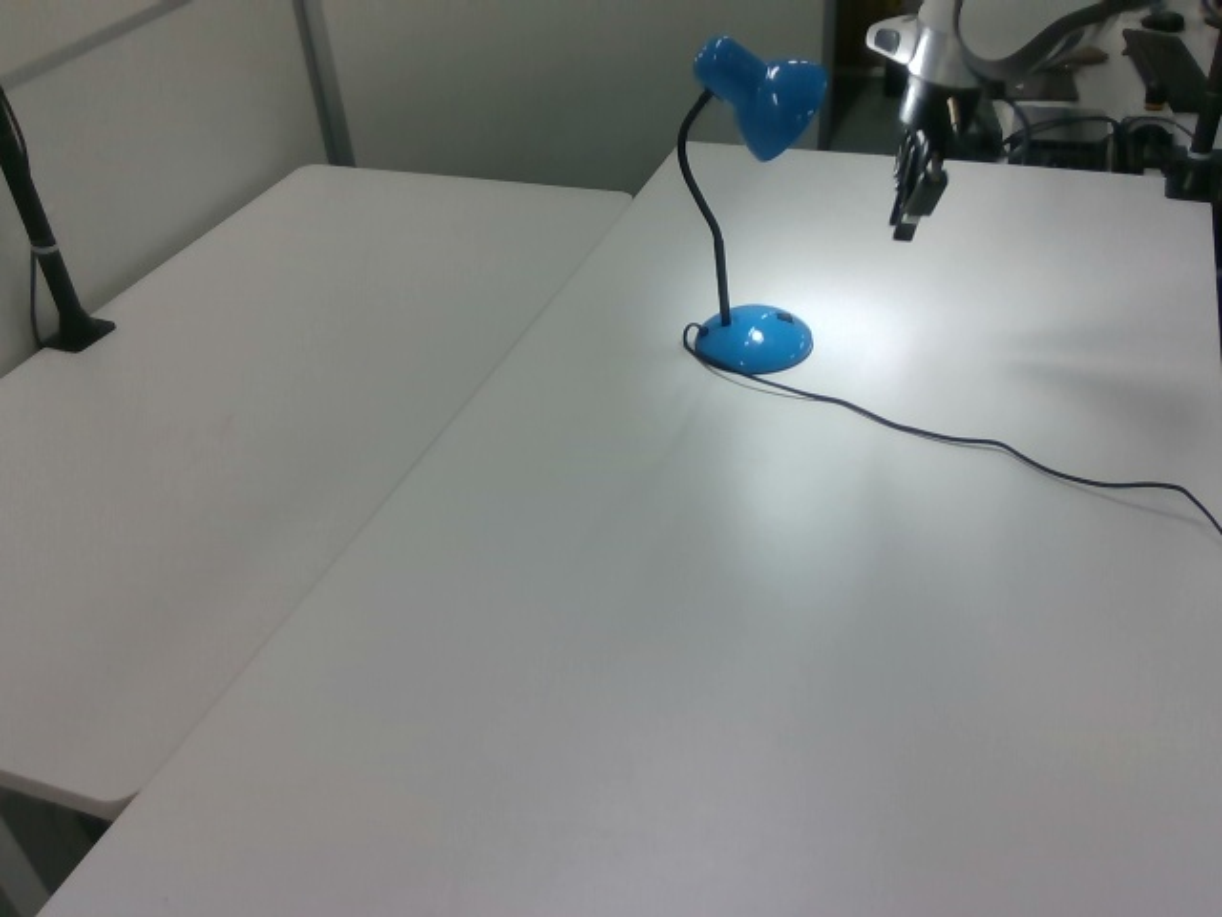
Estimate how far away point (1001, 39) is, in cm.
98.2
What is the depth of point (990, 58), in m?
0.999
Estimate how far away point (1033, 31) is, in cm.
96.8
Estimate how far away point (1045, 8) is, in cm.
95.5
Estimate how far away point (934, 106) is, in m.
1.157
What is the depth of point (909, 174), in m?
1.219
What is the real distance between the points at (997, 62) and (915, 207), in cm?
22.9
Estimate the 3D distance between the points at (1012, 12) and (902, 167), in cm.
29.3
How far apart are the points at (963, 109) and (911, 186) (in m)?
0.095
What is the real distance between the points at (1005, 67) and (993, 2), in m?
0.057
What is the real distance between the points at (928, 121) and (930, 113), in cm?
0.8
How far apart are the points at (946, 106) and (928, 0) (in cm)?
10.1
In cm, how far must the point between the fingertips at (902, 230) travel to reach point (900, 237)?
2.4
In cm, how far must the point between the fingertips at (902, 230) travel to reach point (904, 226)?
3.3
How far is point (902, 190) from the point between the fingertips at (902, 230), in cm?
4.3
